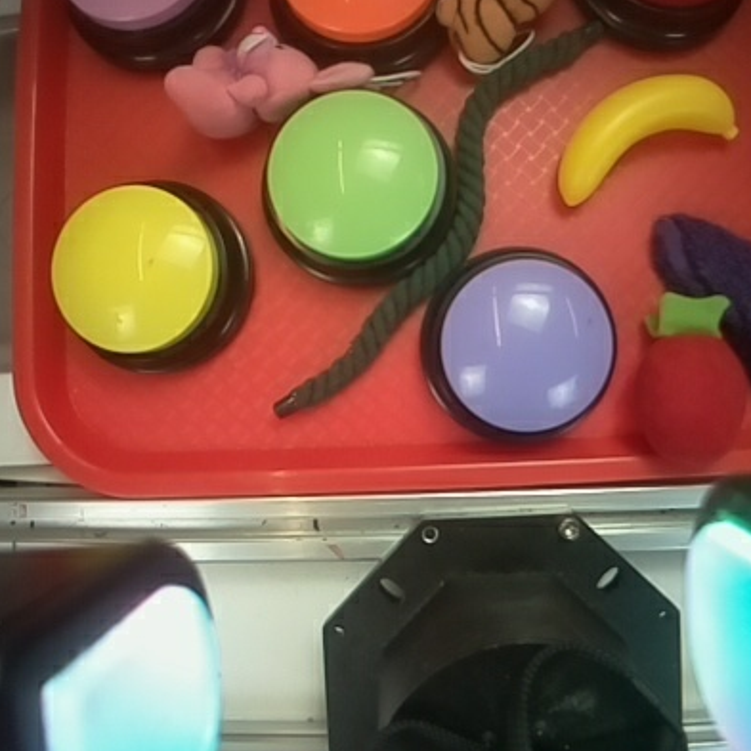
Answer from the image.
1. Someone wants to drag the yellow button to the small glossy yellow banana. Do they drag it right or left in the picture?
right
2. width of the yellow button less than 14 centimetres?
Yes.
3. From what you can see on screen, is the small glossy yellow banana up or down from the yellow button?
up
